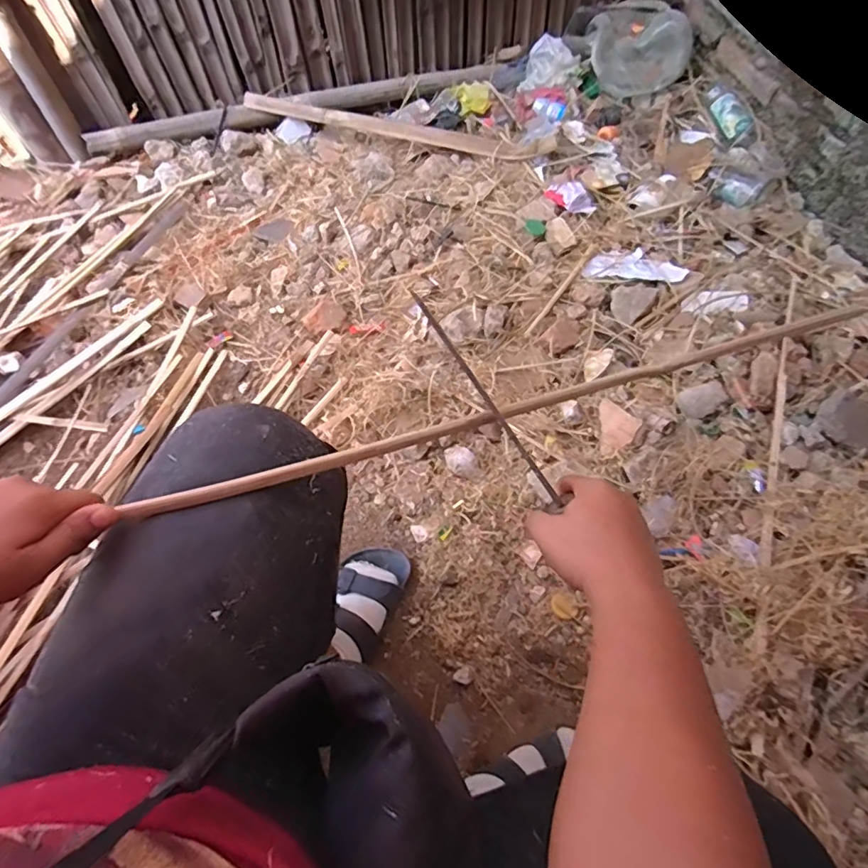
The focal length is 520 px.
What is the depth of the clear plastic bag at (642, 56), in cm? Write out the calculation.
Opposite edges: (590, 46), (693, 46)
Physical size ≈ 24.4 cm
Size in pixels = 693 − 590 = 103 px
Distance = focal length × physical size / size in pixels = 520 × 24.4 / 103 = 123.2 cm
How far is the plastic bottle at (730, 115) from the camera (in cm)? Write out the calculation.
Opposite edges: (716, 85), (747, 144)
Physical size ≈ 14.5 cm
Size in pixels = √((747 − 716)² + (144 − 85)²) = 67 px
Distance = focal length × physical size / size in pixels = 520 × 14.5 / 67 = 112.5 cm
